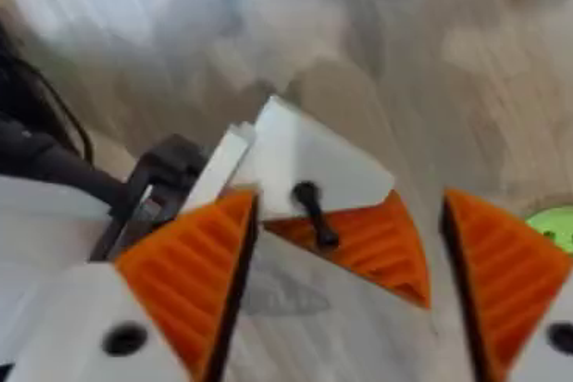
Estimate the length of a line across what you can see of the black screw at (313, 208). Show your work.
Real size ~ 2.7 cm
Opposite edges: (300, 182), (332, 248)
Size in the image = sqrt((332 - 300)**2 + (248 - 182)**2) = 73 px
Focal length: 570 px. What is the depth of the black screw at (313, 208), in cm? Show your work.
Distance = focal length * real size / size in the image = 570 * 2.7 / 73 = 21.1 cm
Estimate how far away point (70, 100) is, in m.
0.366
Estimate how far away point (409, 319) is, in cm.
40.9
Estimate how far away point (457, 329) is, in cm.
41.0
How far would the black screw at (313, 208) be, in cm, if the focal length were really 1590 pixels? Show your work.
Distance = focal length * real size / size in the image = 1590 * 2.7 / 73 = 58.8 cm
